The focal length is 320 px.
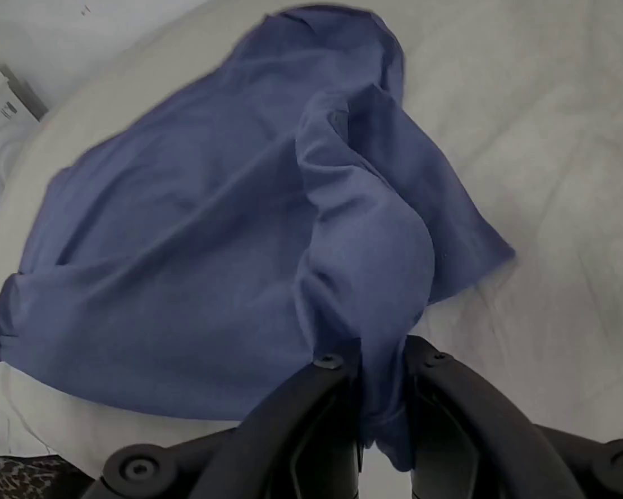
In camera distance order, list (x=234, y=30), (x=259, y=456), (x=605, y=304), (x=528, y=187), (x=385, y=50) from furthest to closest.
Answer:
1. (x=234, y=30)
2. (x=385, y=50)
3. (x=528, y=187)
4. (x=605, y=304)
5. (x=259, y=456)

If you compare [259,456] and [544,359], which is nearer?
[259,456]

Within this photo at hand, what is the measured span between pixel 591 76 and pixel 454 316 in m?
0.20

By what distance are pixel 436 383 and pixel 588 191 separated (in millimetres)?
140

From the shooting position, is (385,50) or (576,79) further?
(385,50)

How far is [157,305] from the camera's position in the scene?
0.22m

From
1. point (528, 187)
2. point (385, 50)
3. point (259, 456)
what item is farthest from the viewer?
point (385, 50)

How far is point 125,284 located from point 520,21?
1.343ft

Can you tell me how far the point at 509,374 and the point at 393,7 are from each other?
361mm

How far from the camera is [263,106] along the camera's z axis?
0.27 meters

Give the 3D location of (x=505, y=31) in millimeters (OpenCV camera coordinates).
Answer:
(159, -186, 192)

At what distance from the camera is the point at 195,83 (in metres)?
0.34

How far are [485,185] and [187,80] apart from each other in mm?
417

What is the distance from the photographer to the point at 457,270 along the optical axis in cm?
14.0

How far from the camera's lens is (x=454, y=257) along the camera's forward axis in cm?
14.2

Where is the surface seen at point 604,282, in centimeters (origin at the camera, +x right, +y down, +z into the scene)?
(13.3, 2.1, 10.5)

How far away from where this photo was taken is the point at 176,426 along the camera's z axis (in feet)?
0.63

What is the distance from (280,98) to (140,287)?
0.20 metres

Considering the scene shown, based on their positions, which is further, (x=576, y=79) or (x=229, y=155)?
(x=229, y=155)

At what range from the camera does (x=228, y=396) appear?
18.2 centimetres

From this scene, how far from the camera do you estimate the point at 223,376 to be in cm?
18.8

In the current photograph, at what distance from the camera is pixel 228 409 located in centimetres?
17.8

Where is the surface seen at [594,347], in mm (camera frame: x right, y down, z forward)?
(119, 50, 98)
